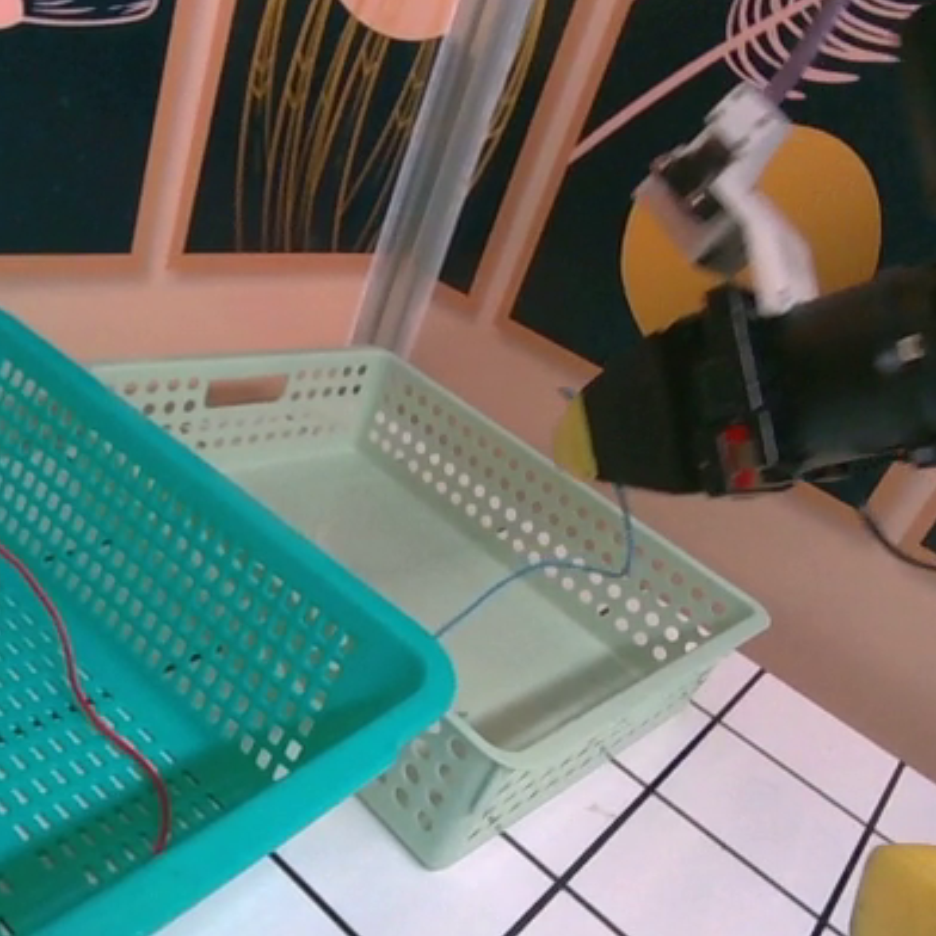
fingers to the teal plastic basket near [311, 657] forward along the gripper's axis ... 259 millimeters
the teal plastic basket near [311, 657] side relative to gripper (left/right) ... left
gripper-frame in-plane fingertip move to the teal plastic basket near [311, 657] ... 30 millimeters left, 142 millimeters down
